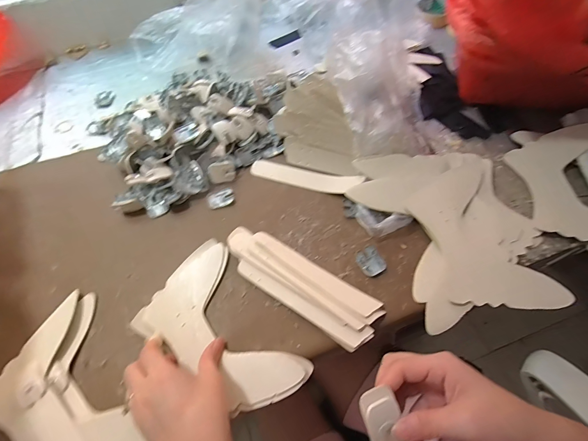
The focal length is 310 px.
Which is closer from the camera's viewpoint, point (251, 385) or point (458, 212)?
point (251, 385)

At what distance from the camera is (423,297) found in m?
0.39

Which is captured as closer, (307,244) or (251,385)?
(251,385)

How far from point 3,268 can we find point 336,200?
1.588 ft

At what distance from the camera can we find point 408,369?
0.28 meters

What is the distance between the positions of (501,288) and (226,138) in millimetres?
442

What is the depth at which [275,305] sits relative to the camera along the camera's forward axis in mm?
391

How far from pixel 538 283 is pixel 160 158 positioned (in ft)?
1.84

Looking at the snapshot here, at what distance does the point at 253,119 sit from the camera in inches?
21.05

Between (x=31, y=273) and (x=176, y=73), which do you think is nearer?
(x=31, y=273)

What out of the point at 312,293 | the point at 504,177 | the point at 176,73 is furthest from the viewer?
the point at 176,73

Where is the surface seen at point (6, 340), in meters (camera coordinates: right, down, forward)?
(-0.356, 0.148, 0.383)

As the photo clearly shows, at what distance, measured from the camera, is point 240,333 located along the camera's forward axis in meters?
0.38

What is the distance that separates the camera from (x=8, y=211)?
0.49 metres

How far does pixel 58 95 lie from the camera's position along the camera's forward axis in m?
0.64

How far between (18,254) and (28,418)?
0.23m

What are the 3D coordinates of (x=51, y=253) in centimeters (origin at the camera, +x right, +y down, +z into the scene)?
(-34.8, 4.7, 44.4)

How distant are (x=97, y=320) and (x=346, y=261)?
1.085 ft

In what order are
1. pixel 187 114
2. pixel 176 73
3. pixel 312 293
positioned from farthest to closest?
pixel 176 73 → pixel 187 114 → pixel 312 293

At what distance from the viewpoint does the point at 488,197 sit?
0.45 m

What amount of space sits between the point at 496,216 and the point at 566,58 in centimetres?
21.4

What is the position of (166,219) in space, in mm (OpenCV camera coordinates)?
(-193, -2, 468)

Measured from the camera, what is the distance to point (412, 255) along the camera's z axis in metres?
0.42
